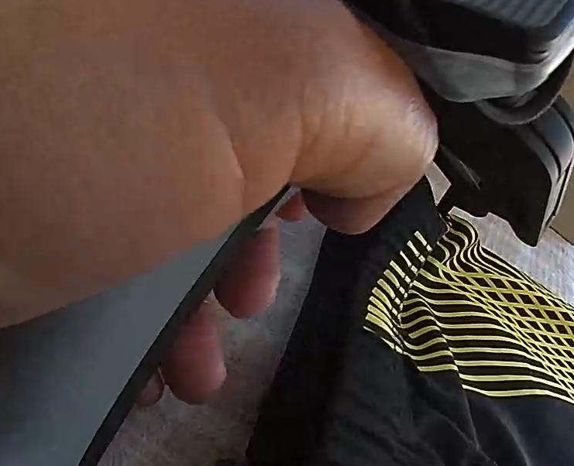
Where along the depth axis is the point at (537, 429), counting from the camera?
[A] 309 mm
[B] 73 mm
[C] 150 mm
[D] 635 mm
C
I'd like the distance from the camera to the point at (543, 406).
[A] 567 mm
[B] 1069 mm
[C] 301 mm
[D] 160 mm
D
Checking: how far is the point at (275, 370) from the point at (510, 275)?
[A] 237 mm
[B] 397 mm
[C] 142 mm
C
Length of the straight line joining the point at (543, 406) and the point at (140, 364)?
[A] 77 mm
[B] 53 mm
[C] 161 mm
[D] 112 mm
C
